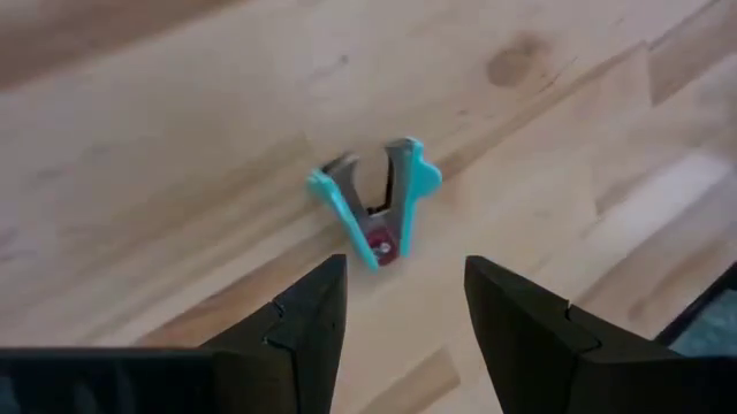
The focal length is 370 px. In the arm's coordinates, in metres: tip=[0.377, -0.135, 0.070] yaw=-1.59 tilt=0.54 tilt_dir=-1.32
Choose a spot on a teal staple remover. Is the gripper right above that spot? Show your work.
Teal staple remover: pixel (384, 231)
Where the gripper would land: (317, 225)
Error right in the image ≈ 0.027 m
Error up in the image ≈ -0.003 m
Image right, in the arm's axes = (cos(yaw), sin(yaw)) = (cos(-1.59), sin(-1.59)) = (-0.019, -1.000)
Image up, in the arm's axes = (-sin(yaw), cos(yaw)) = (1.000, -0.019)
Move = error right × image right + error up × image up = 0.027 × (-0.019, -1.000) + (-0.003) × (1.000, -0.019) = (-0.004, -0.027) m
New position = tip + move = (0.377, -0.135) + (-0.004, -0.027) = (0.373, -0.162) m
Length of the move = √((-0.004)² + (-0.027)²) = 0.027 m
Lined up (within 0.02 m)? 0.027 ≥ 0.02, so no
